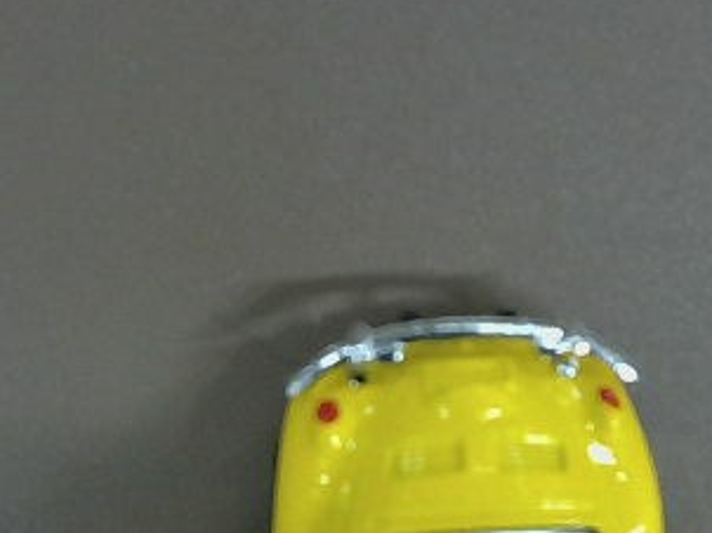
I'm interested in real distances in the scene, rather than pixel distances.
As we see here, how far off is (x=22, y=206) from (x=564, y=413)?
70mm

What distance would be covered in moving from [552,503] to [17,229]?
7.2cm

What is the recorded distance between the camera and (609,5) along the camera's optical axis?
0.433ft

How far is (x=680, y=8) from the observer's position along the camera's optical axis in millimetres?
132

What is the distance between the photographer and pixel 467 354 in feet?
0.411

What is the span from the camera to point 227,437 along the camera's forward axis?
0.142 m

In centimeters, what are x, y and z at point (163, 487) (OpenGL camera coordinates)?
(-2.5, -2.9, -14.4)

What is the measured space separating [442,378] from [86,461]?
0.166 feet

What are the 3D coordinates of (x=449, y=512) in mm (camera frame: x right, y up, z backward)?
(10, -27, -115)

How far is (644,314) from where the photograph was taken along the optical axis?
0.141 m

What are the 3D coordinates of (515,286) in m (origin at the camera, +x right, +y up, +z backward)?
(0.020, -0.003, -0.139)

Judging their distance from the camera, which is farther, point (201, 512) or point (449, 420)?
point (201, 512)

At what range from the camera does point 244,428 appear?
0.142m

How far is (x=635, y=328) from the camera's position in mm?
141

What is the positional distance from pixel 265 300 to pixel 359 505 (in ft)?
0.106

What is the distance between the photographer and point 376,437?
0.121 m

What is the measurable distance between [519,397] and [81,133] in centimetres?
6.1

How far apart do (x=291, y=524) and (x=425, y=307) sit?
0.110 feet

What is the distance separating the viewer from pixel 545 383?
0.407 feet
